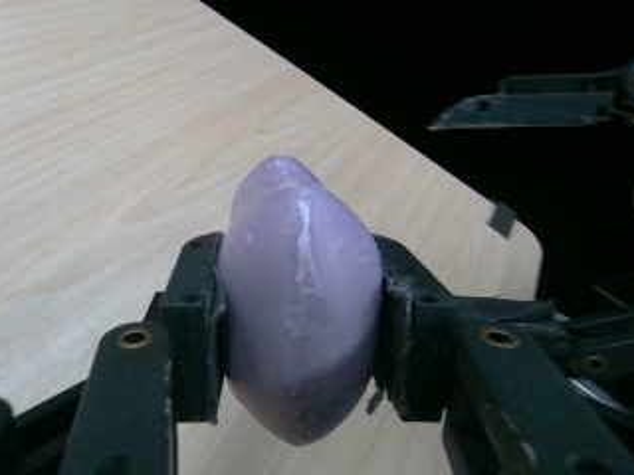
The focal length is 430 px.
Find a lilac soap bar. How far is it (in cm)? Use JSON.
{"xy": [300, 258], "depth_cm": 7.2}
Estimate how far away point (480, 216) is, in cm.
39.5
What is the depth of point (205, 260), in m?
0.092
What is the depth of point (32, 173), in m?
0.260
